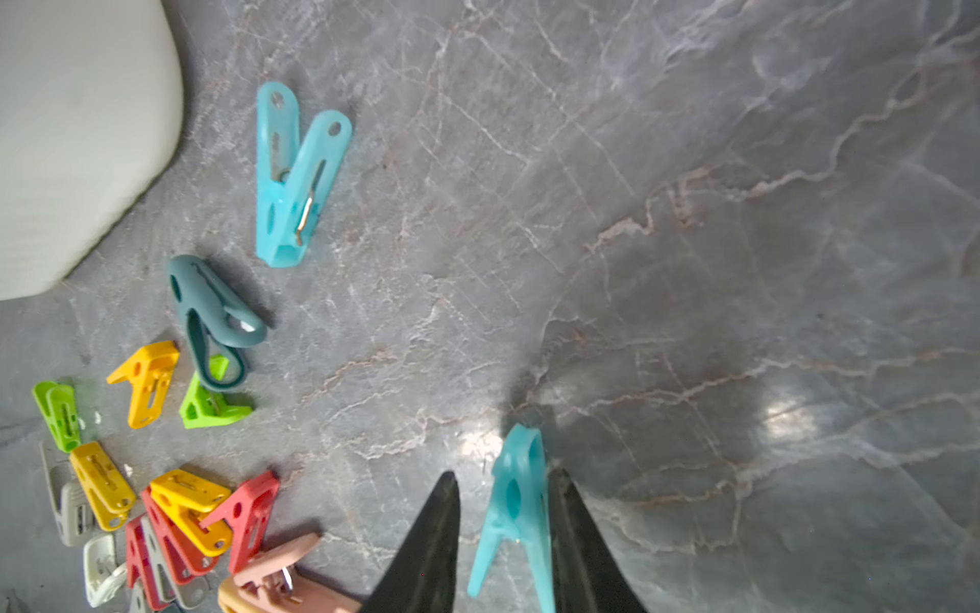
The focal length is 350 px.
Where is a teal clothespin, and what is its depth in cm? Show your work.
Position in the image: (297, 169)
Endpoints: (257, 174), (336, 174)
Apparent size = 336 - 257 = 79 px
Actual size ~ 2.6 cm
Depth = focal length * actual size / apparent size = 350 * 2.6 / 79 = 11.5 cm
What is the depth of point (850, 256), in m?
0.069
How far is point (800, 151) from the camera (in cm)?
6.9
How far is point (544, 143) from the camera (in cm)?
8.9
